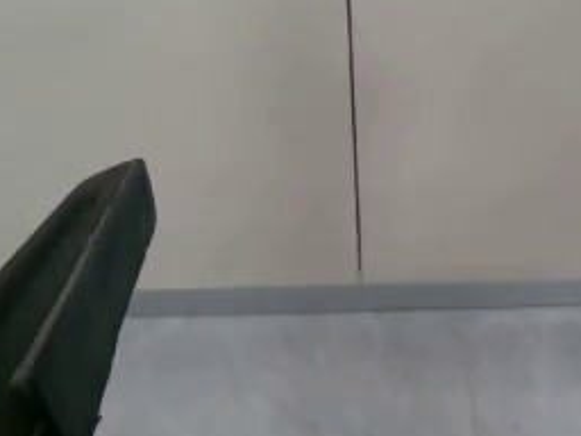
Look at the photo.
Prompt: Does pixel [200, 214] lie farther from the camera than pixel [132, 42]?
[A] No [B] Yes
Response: [B]

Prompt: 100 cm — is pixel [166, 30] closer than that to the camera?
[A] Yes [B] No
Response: [A]

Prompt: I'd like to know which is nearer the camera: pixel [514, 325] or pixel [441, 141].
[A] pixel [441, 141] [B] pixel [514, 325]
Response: [A]

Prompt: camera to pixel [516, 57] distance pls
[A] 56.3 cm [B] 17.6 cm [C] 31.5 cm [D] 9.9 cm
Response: [A]

